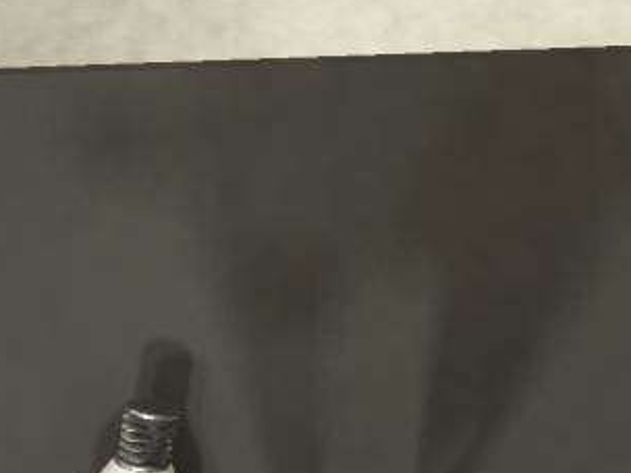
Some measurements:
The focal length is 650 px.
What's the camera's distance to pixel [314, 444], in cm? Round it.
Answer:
That's 14 cm.
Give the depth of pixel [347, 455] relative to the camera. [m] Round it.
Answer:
About 0.14 m from the camera.
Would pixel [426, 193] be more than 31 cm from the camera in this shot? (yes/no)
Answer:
No.
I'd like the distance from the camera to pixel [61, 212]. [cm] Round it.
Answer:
I'd estimate 15 cm.
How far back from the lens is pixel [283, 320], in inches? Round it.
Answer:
6 in or so.
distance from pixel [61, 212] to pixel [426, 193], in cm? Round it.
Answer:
About 8 cm, straight-line.
